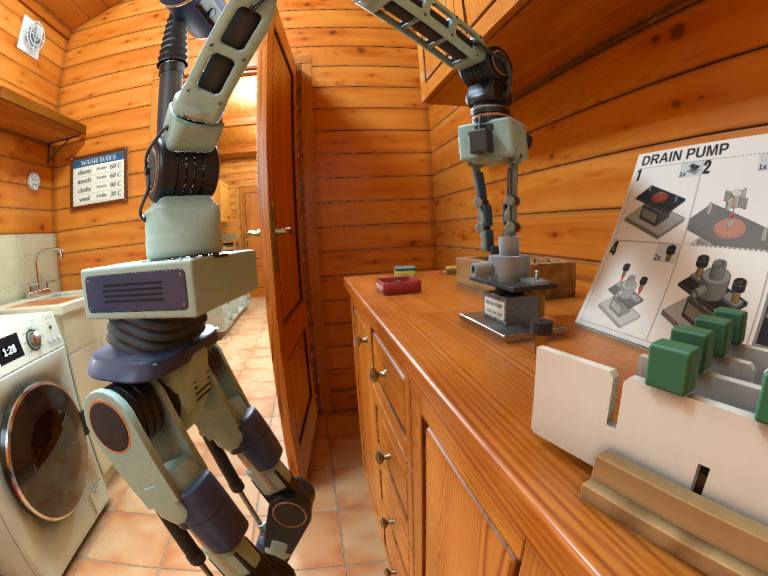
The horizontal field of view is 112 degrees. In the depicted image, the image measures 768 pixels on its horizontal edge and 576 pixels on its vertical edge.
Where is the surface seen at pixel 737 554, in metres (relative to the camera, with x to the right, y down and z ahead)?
(0.150, 0.113, 0.089)

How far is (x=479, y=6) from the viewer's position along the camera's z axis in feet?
2.522

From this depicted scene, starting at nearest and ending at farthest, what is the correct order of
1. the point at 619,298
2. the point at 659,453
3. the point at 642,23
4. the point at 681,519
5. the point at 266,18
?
the point at 681,519 < the point at 659,453 < the point at 266,18 < the point at 619,298 < the point at 642,23

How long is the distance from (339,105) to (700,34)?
1.867 meters

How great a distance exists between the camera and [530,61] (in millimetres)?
899

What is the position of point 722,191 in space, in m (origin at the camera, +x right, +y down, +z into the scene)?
(0.413, -0.118, 0.343)

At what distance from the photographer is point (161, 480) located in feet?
1.501

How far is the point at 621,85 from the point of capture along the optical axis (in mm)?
715

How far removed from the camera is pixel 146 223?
52.8 centimetres

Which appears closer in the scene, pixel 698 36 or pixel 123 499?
pixel 698 36

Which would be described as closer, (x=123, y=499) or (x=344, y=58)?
(x=123, y=499)

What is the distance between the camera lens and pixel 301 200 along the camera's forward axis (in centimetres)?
206.6

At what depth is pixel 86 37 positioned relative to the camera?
163.8 centimetres

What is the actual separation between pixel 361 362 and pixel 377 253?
1.085 metres

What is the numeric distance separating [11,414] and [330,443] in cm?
147.9

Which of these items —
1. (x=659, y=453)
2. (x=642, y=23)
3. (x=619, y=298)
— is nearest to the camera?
(x=659, y=453)

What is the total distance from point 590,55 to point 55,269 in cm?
275.4

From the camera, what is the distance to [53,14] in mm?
1343

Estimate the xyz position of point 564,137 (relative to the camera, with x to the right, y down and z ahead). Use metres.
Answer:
(0.511, -0.426, 0.976)

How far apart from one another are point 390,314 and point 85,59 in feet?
8.514

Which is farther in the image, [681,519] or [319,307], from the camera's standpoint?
[319,307]

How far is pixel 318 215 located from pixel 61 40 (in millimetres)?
2149

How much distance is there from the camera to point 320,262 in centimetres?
213.0
